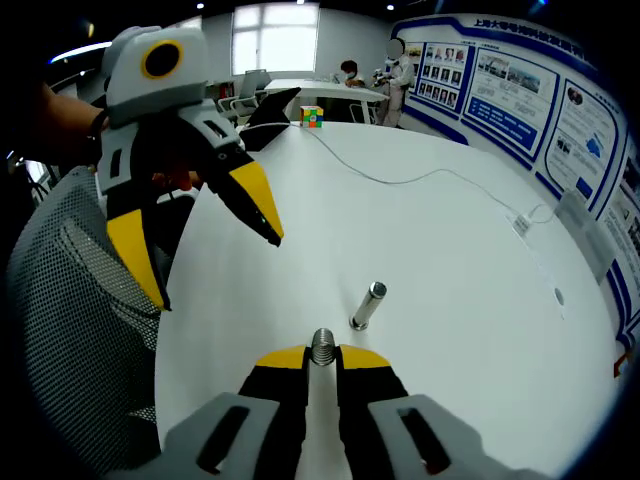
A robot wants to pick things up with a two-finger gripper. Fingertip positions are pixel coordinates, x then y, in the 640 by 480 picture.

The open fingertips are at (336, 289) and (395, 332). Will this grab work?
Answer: Yes

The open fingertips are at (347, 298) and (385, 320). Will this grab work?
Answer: Yes

